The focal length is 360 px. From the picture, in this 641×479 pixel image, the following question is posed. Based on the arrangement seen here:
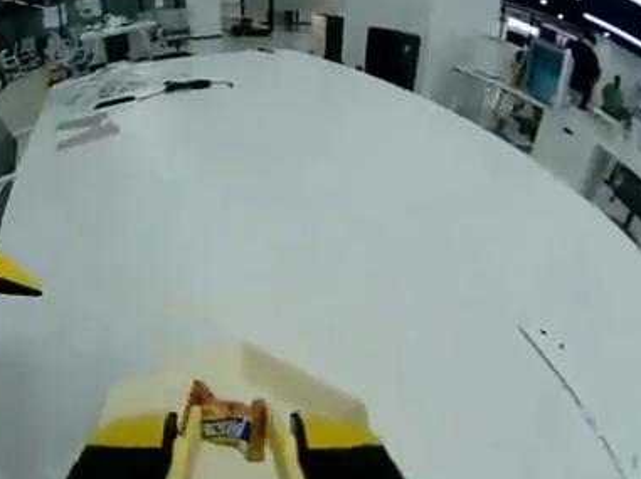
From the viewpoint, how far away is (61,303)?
30.2 centimetres

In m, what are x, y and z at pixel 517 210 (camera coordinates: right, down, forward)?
(0.378, -0.057, 0.597)

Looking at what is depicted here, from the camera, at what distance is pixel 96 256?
366 millimetres

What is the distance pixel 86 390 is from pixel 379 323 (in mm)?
289

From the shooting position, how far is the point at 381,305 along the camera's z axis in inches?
14.72

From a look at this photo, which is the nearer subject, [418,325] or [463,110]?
[418,325]

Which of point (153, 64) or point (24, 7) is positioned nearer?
point (153, 64)

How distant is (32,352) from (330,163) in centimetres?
52.9

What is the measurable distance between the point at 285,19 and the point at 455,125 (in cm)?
582.9

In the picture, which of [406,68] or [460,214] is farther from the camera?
[406,68]

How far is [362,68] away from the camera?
9.293 feet

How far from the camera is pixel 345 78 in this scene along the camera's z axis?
1.205m

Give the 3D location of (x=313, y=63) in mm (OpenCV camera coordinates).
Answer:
(5, -752, 1387)

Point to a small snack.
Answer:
[226, 424]

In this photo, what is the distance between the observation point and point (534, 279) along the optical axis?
448mm

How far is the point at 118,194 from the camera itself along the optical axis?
47.3cm

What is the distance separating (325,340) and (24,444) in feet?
0.968

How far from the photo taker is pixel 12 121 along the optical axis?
2.695m
